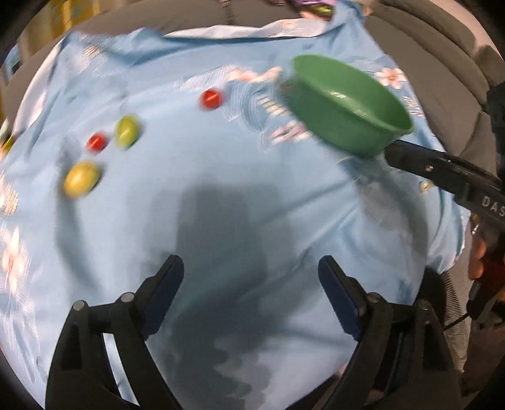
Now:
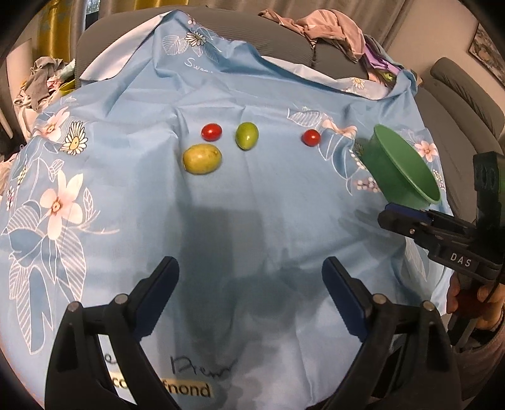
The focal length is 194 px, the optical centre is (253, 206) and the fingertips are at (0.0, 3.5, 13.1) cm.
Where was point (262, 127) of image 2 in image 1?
[150, 112]
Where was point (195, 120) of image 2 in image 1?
[83, 137]
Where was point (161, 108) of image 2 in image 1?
[52, 143]
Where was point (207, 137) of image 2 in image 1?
[90, 151]
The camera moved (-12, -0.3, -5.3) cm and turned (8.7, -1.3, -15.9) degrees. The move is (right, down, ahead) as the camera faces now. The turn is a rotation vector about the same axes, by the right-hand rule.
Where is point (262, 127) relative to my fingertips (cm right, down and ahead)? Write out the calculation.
Same point in image 1: (150, 112)
Lens distortion: too large to triangulate
Depth by eye ~ 30.3 cm
Right of the camera ~ 1.6 cm
Down from the camera ~ -13.0 cm
Offset = (right, down, depth) - fingertips = (1.6, -13.0, 30.3) - (0.0, 3.5, 13.1) = (1.6, -16.5, 17.2) cm
Between the fingers? no
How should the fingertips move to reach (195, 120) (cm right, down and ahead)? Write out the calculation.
Same point in image 1: (83, 137)
Lens distortion: too large to triangulate
Depth by eye ~ 25.9 cm
Right of the camera ~ -8.6 cm
Down from the camera ~ -12.8 cm
Offset = (right, down, depth) - fingertips = (-8.6, -12.8, 25.9) - (0.0, 3.5, 13.1) = (-8.6, -16.3, 12.8) cm
Between the fingers? no
